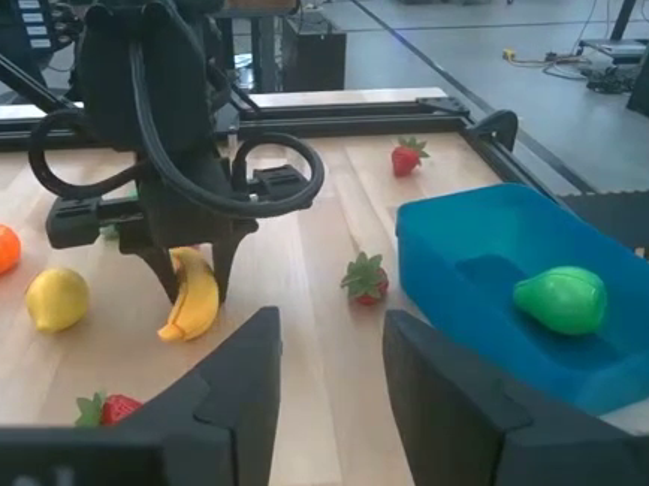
Which piece, right or left, would the yellow banana at (x=192, y=316) land in if the picture were sliced top to bottom at a point between the blue tupperware at (x=488, y=235) and the yellow banana at (x=192, y=316)?
1. left
2. right

1.

Is this statement true or false: the blue tupperware at (x=488, y=235) is not to the left of the yellow banana at (x=192, y=316)?
1. true
2. false

1.

